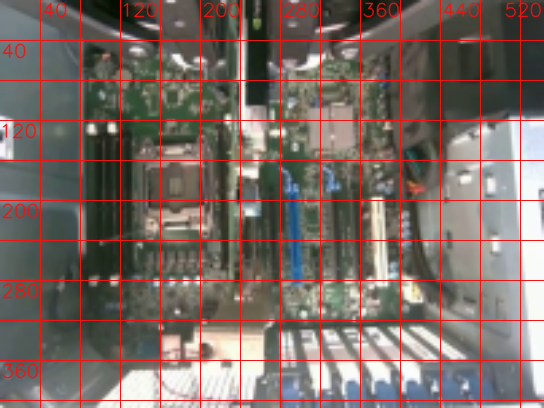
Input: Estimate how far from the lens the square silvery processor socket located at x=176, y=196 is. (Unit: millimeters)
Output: 353
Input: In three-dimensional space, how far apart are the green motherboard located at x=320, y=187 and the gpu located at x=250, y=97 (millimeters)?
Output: 238
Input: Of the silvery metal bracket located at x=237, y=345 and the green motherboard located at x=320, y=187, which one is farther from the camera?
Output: green motherboard
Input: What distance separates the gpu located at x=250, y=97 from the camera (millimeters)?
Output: 125
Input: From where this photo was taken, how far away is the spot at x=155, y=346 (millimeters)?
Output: 339
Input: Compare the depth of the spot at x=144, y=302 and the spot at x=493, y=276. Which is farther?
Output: spot at x=144, y=302
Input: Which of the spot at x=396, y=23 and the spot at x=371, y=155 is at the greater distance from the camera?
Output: spot at x=371, y=155
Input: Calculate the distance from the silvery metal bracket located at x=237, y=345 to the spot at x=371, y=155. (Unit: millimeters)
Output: 282
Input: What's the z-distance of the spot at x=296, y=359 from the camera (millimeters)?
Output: 268
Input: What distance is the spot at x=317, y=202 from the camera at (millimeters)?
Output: 354
